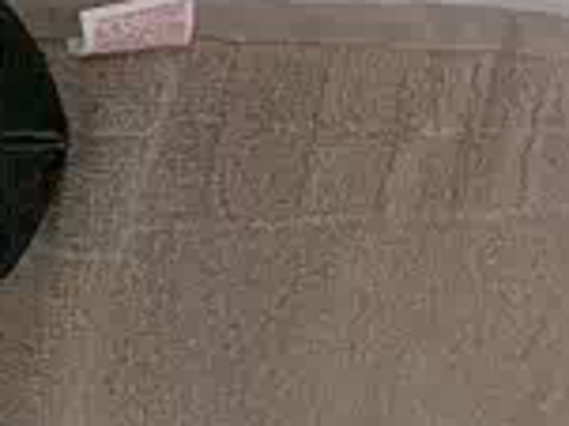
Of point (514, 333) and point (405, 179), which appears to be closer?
point (405, 179)

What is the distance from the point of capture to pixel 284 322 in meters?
0.256

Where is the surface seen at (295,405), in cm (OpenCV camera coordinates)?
(0.4, 6.2, 27.2)

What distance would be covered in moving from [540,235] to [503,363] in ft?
0.179

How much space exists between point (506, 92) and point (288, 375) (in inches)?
4.53

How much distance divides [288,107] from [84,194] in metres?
0.059

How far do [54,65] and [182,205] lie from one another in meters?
0.052

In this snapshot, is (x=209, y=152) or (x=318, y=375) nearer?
(x=209, y=152)

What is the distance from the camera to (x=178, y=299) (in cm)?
23.6

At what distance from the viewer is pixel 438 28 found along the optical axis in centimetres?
23.9

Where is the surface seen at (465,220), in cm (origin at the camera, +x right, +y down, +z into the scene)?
(6.2, 0.2, 27.6)

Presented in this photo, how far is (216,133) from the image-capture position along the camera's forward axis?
21.9cm

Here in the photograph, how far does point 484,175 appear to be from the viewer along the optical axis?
10.68 inches

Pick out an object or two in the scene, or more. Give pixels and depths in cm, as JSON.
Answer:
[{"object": "tag", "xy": [137, 24], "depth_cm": 19.3}]

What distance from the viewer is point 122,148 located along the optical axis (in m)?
0.208

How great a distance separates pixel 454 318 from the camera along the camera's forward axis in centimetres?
29.5

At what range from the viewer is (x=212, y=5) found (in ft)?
0.677
